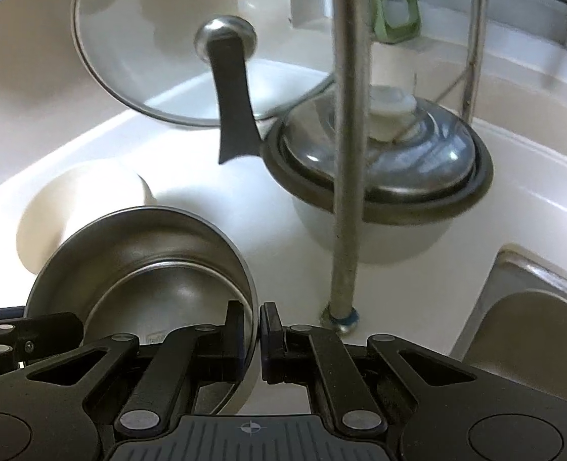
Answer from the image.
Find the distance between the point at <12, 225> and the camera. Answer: roughly 37 centimeters
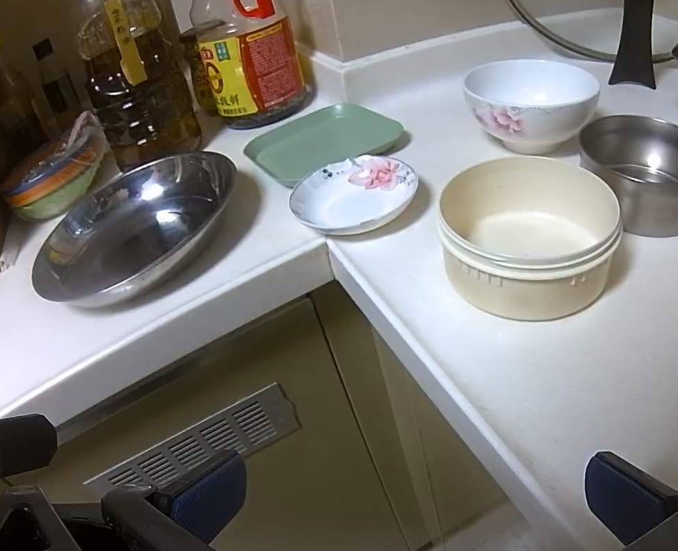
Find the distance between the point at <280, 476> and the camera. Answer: roughly 57 centimeters
